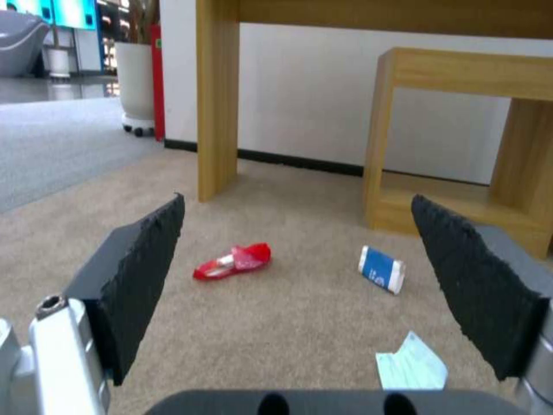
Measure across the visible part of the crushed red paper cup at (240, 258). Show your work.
Real size ≈ 21.3 cm
Endpoints: (194, 271), (270, 251)
Size in pixels = √((270 − 194)² + (271 − 251)²) = 79 px
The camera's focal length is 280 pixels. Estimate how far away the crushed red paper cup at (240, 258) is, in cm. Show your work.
Depth = focal length × real size ÷ size in pixels = 280 × 21.3 ÷ 79 = 75.5 cm
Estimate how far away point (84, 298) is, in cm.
7.0
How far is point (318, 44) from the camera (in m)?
1.559
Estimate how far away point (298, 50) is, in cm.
158.5
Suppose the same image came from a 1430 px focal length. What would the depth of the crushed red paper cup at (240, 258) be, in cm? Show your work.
Depth = focal length × real size ÷ size in pixels = 1430 × 21.3 ÷ 79 = 385.6 cm
